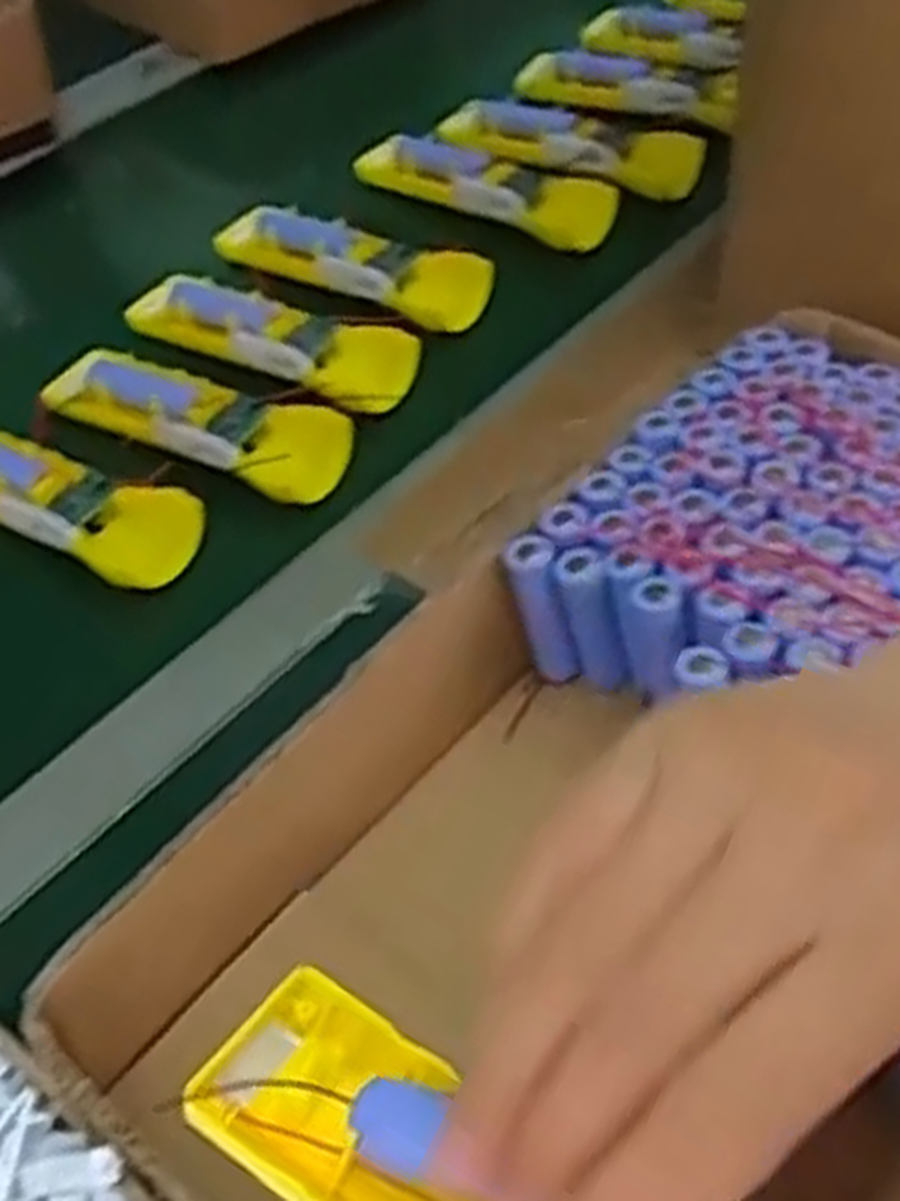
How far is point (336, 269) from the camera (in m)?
0.688
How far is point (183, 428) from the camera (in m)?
0.611
